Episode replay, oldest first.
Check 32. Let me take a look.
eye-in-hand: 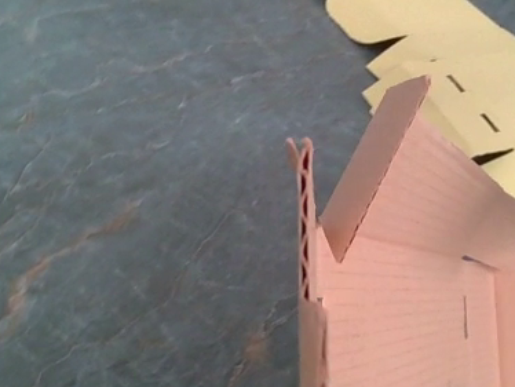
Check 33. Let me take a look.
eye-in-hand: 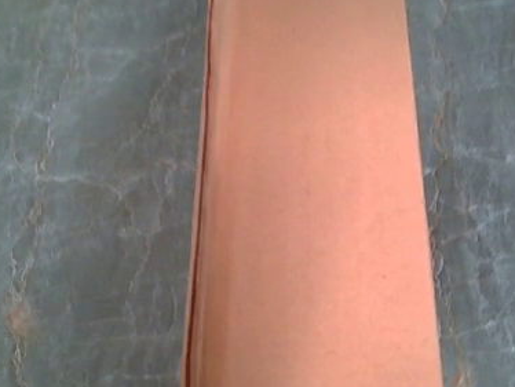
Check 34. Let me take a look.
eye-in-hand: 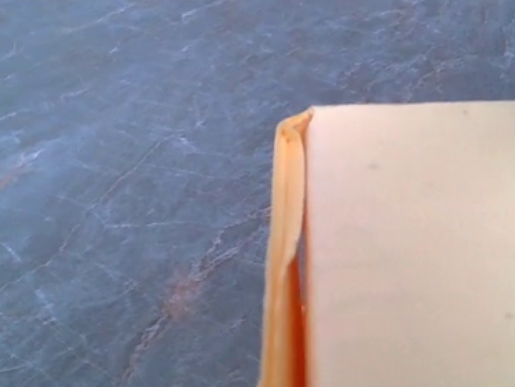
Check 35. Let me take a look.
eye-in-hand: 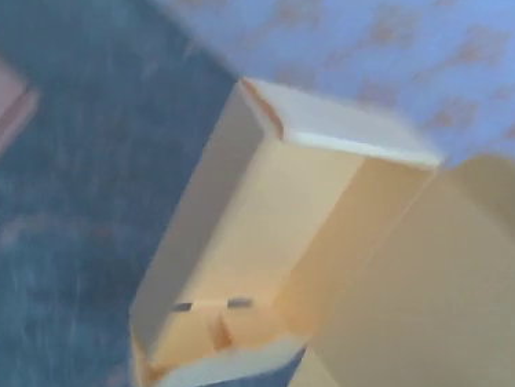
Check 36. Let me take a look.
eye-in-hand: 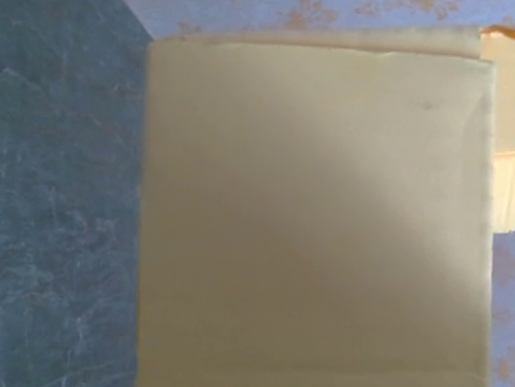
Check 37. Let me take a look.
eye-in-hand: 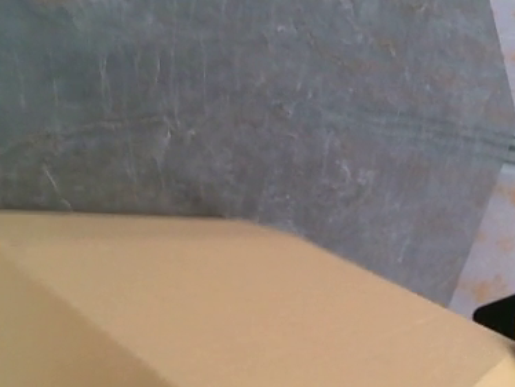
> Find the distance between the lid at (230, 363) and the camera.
109 mm.
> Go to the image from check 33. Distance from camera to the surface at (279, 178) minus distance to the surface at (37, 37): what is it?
-192 mm.
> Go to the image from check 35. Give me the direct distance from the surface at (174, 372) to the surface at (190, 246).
73 mm.
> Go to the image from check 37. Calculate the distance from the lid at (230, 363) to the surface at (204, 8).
162 mm.
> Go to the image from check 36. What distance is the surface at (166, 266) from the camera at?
61 mm.
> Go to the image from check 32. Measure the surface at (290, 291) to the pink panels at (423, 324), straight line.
108 mm.
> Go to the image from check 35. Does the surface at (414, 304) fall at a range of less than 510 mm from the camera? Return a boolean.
True
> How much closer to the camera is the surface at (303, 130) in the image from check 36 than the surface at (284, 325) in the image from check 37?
80 mm.
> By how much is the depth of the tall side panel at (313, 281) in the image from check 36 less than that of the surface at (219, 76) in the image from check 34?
212 mm.
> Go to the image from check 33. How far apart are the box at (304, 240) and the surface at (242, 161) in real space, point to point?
19 mm.
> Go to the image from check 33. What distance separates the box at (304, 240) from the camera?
92 mm.
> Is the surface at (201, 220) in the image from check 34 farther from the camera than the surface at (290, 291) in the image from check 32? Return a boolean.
False
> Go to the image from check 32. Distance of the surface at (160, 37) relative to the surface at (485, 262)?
283 mm.
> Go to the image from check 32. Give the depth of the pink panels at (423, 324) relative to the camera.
200 mm.
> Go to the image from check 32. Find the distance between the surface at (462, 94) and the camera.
432 mm.
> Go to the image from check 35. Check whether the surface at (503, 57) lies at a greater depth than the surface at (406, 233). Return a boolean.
True
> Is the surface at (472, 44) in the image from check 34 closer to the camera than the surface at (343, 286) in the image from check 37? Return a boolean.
False
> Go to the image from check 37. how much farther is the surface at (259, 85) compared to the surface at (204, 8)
39 mm.
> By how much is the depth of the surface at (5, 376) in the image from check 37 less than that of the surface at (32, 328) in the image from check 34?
45 mm.
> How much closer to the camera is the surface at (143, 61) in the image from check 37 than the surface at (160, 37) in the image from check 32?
204 mm.
